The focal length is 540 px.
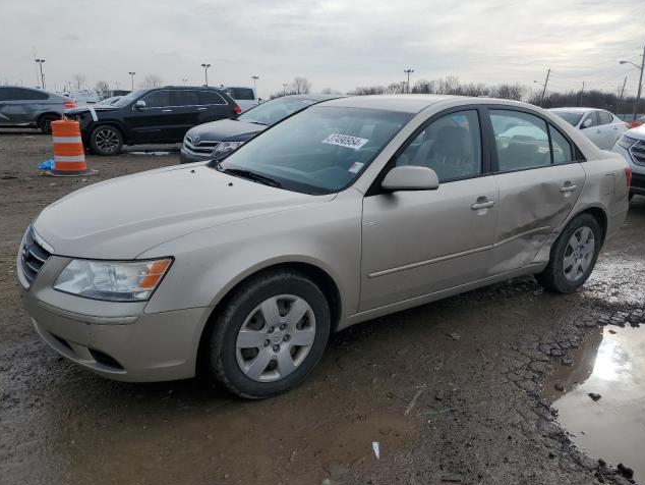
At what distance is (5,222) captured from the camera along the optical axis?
6.32m

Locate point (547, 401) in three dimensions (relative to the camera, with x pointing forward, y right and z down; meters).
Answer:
(3.12, 1.31, 0.93)

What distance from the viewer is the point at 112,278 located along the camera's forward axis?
8.32 feet

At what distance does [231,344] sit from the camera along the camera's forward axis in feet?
9.03

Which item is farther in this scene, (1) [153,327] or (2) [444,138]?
(2) [444,138]

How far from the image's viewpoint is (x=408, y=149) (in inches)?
136

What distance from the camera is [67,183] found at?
899cm

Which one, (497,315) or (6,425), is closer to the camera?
(6,425)

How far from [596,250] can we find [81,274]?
4239mm

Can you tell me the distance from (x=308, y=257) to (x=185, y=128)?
1178 centimetres

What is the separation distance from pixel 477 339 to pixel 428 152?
1.38 metres

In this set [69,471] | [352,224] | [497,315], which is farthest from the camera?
[497,315]

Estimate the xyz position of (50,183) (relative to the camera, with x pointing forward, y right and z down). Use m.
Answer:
(8.96, -4.54, -0.98)

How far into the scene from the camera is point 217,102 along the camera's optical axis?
1424 centimetres

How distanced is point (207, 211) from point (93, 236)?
58cm

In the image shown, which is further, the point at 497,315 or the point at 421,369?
the point at 497,315

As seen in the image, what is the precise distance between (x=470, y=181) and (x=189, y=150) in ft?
22.2

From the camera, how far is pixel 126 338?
2.51 m

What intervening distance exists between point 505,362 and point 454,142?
1.53 meters

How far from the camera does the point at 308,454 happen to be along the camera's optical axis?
2.58 meters

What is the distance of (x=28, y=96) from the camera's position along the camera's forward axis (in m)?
17.5

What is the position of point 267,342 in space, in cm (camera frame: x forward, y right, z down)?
(291, -30, 54)

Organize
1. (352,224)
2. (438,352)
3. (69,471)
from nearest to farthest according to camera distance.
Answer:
(69,471)
(352,224)
(438,352)
